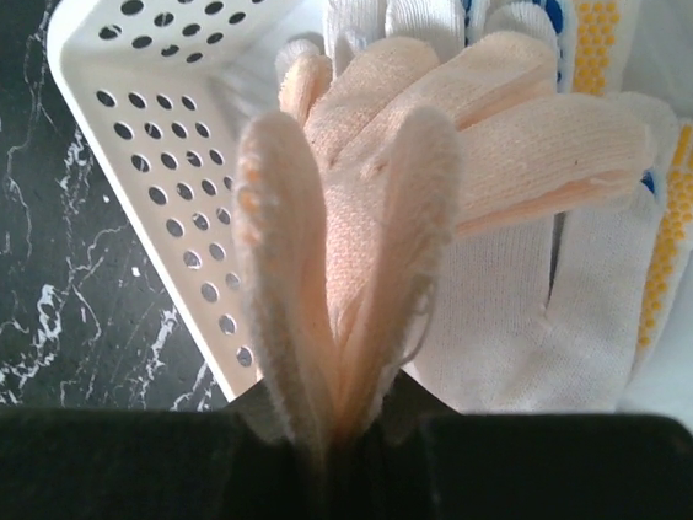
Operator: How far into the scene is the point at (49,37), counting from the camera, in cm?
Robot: The point at (49,37) is at a depth of 18.2 cm.
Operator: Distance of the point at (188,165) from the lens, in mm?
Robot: The camera is separated from the point at (188,165) by 218 mm.
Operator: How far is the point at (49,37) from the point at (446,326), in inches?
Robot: The distance separating the point at (49,37) and the point at (446,326) is roughly 7.4 in.
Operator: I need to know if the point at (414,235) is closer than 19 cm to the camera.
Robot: Yes
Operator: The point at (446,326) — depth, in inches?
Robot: The camera sees the point at (446,326) at a depth of 7.6 in.
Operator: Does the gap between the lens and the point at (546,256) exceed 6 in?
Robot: Yes
